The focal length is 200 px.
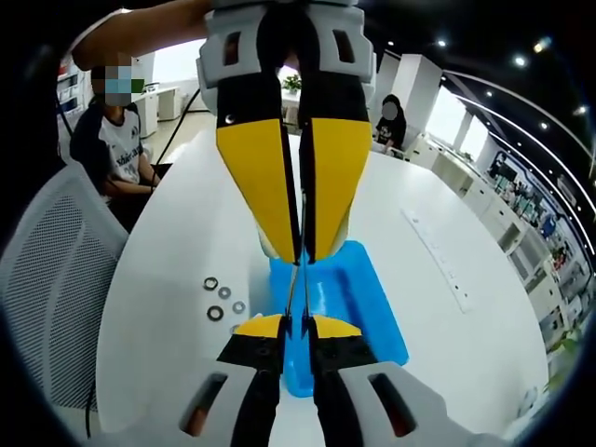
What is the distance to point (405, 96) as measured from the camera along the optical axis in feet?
9.808

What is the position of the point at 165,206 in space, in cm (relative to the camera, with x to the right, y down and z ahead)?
(-24.1, -3.8, 29.1)

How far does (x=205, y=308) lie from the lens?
0.193 metres

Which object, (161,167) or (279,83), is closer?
(279,83)

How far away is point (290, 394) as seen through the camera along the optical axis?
144 millimetres

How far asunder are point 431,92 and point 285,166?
16.470 feet

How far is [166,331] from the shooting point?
0.156m

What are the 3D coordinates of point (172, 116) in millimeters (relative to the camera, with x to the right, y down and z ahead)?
(-2556, -2224, 2881)

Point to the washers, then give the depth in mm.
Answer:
[224, 292], 214 mm

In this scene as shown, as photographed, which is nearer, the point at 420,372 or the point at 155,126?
the point at 420,372

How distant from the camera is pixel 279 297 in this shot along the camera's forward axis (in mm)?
223

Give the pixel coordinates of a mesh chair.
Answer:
(56, 279)

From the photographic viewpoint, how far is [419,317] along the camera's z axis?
0.239 meters

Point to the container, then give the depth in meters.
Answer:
(358, 299), 0.235 meters

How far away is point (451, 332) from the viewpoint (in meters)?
0.219

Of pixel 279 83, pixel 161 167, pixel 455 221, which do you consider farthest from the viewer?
pixel 161 167

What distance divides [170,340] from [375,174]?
0.653 meters

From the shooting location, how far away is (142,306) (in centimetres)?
16.4

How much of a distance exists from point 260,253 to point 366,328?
17.3cm

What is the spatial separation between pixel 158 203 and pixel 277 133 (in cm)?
34.6
